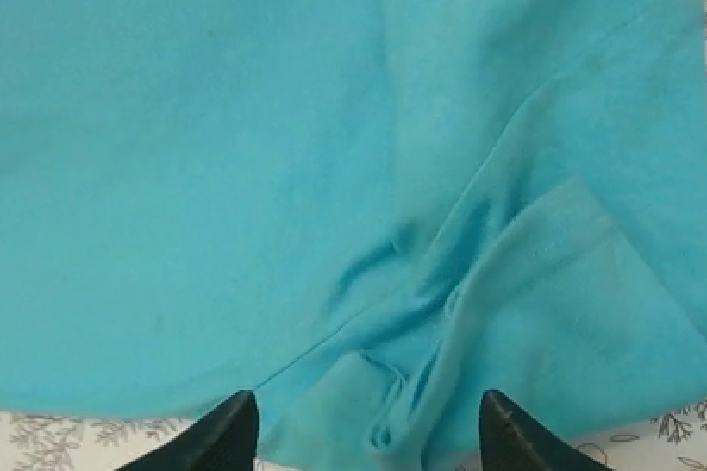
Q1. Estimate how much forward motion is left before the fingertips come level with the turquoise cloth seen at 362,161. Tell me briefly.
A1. 10.4 cm in the pointing direction.

